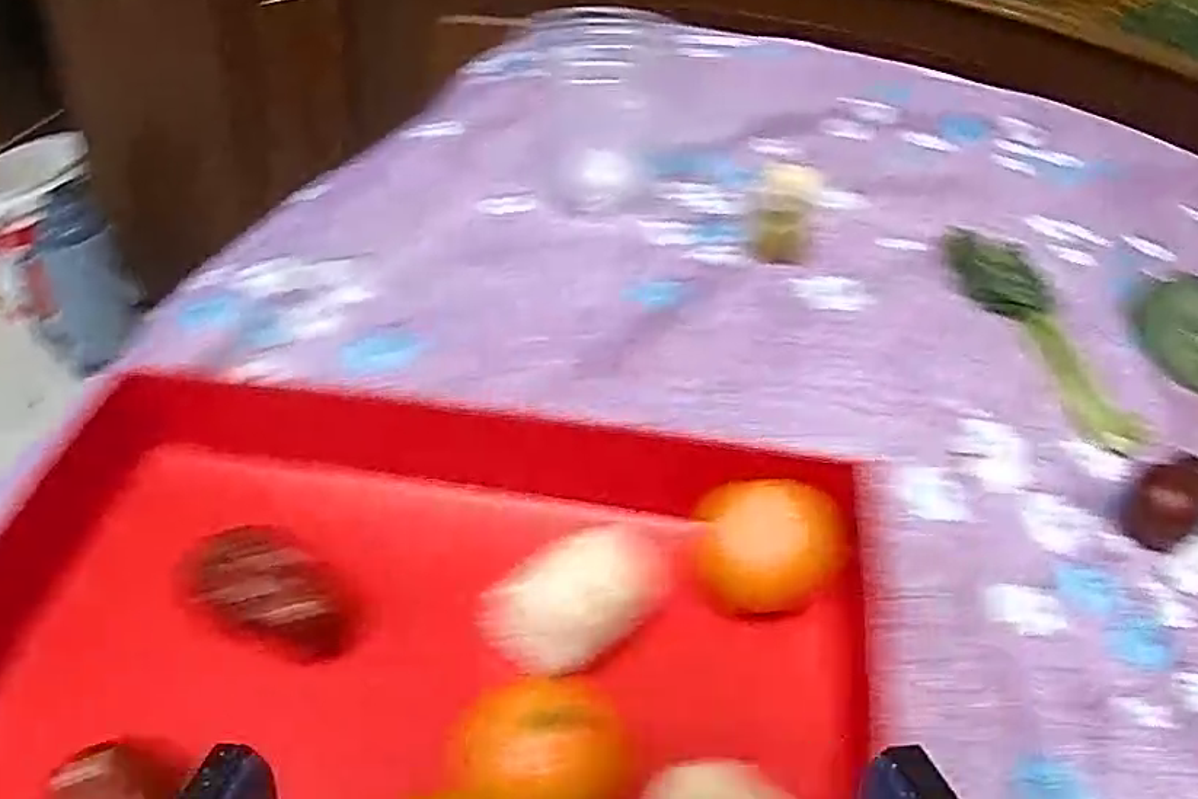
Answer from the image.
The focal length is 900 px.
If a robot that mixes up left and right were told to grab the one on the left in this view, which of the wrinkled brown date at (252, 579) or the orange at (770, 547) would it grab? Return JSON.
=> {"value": "the orange"}
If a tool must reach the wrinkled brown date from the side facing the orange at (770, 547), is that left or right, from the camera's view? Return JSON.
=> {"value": "right"}
